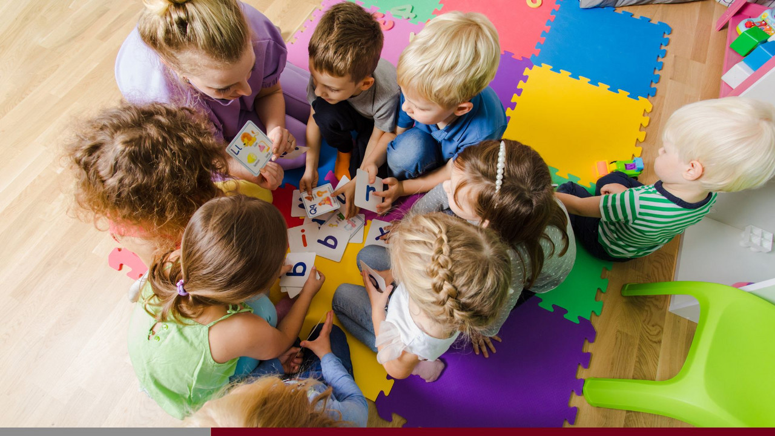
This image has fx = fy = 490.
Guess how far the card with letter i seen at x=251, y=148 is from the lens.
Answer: 119.4 cm, roughly.
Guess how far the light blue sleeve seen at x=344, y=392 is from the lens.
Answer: 112.6 cm, roughly.
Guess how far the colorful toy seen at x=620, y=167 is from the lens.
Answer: 147.3 cm, roughly.
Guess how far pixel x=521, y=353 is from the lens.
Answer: 130.2 cm, roughly.
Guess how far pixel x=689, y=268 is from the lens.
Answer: 136.4 cm, roughly.
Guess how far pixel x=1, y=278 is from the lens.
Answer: 135.9 cm, roughly.
